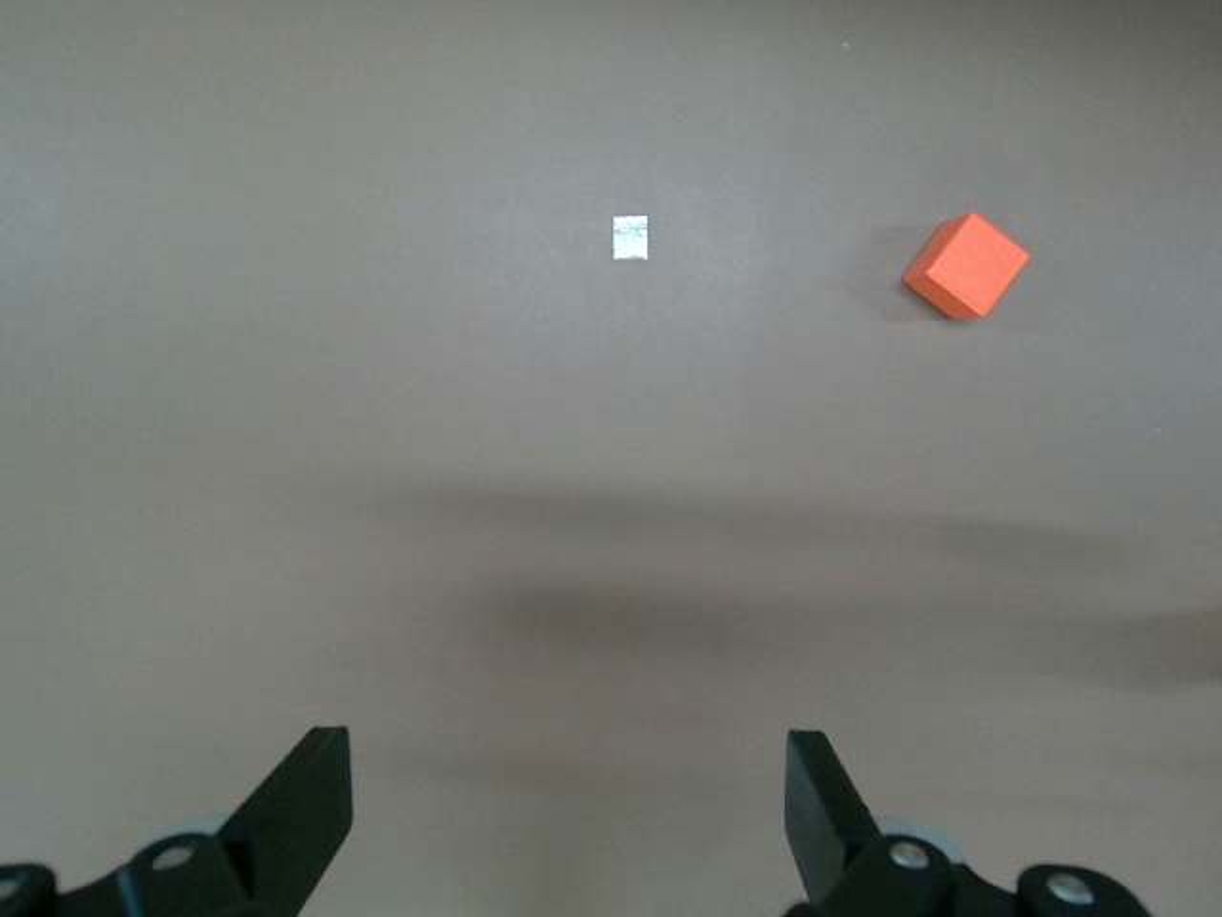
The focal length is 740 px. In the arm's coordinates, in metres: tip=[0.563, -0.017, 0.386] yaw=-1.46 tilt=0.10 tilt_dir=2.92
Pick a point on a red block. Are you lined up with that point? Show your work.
Red block: pixel (969, 262)
Where the gripper would land: (620, 453)
Error right in the picture ≈ 0.232 m
Error up in the picture ≈ 0.129 m
Picture right, in the arm's axes = (cos(yaw), sin(yaw)) = (cos(-1.46), sin(-1.46)) = (0.111, -0.994)
Picture up, in the arm's axes = (-sin(yaw), cos(yaw)) = (0.994, 0.111)
Move = error right × picture right + error up × picture up = 0.232 × (0.111, -0.994) + 0.129 × (0.994, 0.111) = (0.154, -0.216) m
Goal = tip + move = (0.563, -0.017) + (0.154, -0.216) = (0.717, -0.233) m
Length of the move = √(0.154² + (-0.216)²) = 0.265 m
Lined up (within 0.02 m)? 0.265 ≥ 0.02, so no
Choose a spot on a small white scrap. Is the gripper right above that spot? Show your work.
Small white scrap: pixel (631, 230)
Where the gripper would land: (620, 453)
Error right in the picture ≈ 0.011 m
Error up in the picture ≈ 0.160 m
Picture right, in the arm's axes = (cos(yaw), sin(yaw)) = (cos(-1.46), sin(-1.46)) = (0.111, -0.994)
Picture up, in the arm's axes = (-sin(yaw), cos(yaw)) = (0.994, 0.111)
Move = error right × picture right + error up × picture up = 0.011 × (0.111, -0.994) + 0.160 × (0.994, 0.111) = (0.160, 0.007) m
Goal = tip + move = (0.563, -0.017) + (0.160, 0.007) = (0.723, -0.010) m
Length of the move = √(0.160² + 0.007²) = 0.160 m
Lined up (within 0.02 m)? 0.160 ≥ 0.02, so no
